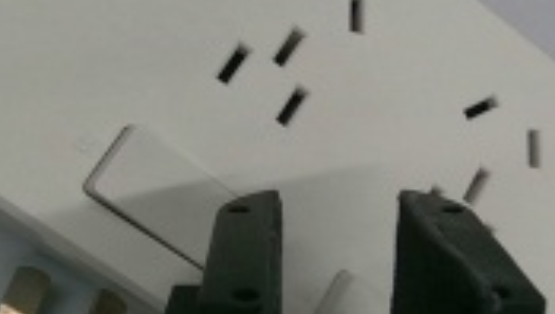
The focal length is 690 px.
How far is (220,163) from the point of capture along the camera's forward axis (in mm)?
120

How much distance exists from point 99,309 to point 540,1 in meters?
0.132

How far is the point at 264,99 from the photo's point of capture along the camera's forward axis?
125 mm

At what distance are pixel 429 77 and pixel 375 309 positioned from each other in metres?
0.046

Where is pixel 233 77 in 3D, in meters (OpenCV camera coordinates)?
(-0.008, -0.014, 0.125)

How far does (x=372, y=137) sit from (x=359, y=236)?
0.019 meters

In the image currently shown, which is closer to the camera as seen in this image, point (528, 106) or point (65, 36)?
point (65, 36)

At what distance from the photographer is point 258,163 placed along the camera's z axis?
12.2 cm

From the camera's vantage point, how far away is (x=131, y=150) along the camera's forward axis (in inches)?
4.47

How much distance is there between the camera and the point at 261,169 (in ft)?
0.399

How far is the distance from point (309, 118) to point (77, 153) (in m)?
0.041

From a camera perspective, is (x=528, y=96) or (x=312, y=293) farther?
(x=528, y=96)

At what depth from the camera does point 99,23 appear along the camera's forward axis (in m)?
0.121

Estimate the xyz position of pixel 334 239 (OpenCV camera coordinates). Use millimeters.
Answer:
(10, 15, 122)

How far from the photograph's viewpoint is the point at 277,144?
0.123 metres

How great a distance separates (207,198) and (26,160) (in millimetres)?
29

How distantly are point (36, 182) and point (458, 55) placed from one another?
0.082 metres

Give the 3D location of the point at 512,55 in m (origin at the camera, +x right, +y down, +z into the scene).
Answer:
(0.047, -0.020, 0.142)

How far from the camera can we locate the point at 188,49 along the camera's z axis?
0.124m

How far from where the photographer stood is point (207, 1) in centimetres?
12.7
